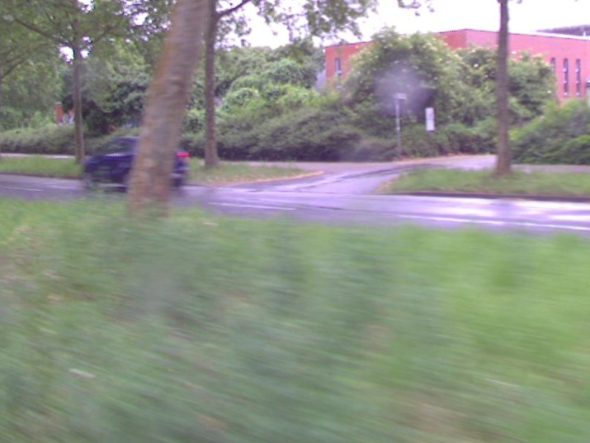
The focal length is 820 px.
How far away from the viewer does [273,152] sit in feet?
119

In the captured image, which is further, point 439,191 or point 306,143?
point 306,143

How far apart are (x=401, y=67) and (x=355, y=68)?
22.1 ft

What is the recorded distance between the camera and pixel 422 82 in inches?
1378

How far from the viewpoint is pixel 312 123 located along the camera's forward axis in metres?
35.9

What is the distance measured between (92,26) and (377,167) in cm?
1847

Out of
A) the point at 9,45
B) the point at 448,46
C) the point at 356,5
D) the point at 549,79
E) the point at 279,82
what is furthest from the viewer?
the point at 279,82

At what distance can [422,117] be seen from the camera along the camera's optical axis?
34489 mm

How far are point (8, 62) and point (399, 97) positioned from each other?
24549 mm

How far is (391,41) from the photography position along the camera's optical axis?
1367 inches

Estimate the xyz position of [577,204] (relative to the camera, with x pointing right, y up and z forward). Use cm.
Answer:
(600, 33, 1708)

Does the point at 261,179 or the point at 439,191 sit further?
the point at 261,179

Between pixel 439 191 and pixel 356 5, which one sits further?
pixel 356 5

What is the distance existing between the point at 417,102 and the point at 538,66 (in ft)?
28.2

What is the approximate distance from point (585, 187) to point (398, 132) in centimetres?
1405

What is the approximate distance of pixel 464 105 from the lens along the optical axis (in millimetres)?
37352

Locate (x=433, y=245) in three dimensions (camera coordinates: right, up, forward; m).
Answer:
(1.21, -0.20, 7.12)

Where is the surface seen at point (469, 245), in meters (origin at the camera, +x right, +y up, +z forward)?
(1.55, -0.20, 7.21)

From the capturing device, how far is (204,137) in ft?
136

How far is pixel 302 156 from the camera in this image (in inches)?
1385

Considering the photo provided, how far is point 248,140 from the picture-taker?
3814cm

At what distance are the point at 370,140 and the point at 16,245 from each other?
975 inches

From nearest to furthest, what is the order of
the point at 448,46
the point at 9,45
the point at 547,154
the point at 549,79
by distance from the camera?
the point at 547,154 < the point at 448,46 < the point at 549,79 < the point at 9,45
